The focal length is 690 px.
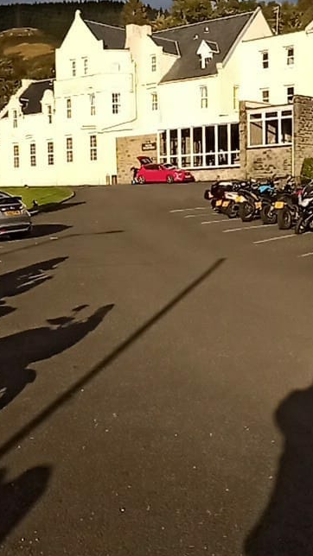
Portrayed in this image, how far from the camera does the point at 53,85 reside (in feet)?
213

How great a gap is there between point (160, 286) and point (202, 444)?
676cm

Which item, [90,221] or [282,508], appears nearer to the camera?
[282,508]

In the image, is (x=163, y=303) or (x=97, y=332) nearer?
(x=97, y=332)

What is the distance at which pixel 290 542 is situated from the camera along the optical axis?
3828 millimetres

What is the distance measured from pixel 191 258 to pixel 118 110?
41.1 metres

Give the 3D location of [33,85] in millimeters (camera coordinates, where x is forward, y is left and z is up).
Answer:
(66866, 11940, 18689)

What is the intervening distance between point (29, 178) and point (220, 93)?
2166 cm

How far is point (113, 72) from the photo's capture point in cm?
5450

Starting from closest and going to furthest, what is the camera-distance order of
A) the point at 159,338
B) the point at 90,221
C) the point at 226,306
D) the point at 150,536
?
the point at 150,536, the point at 159,338, the point at 226,306, the point at 90,221

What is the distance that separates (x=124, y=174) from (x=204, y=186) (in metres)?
15.9

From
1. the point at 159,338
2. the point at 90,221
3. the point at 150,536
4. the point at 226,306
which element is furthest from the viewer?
the point at 90,221

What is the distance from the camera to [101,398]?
6.36m

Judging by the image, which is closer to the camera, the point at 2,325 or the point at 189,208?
the point at 2,325

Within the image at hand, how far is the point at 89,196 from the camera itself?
38.2 metres

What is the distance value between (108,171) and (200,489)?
5090 cm

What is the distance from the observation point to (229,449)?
5122mm

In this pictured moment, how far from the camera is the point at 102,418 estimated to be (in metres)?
5.88

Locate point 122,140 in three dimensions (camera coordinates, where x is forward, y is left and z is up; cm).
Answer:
(5277, 262, 1060)

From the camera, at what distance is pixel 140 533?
4.06 meters

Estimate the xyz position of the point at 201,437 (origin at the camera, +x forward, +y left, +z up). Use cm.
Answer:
(539, -34, -121)

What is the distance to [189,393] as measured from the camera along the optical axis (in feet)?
21.0

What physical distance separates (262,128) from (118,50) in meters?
20.3
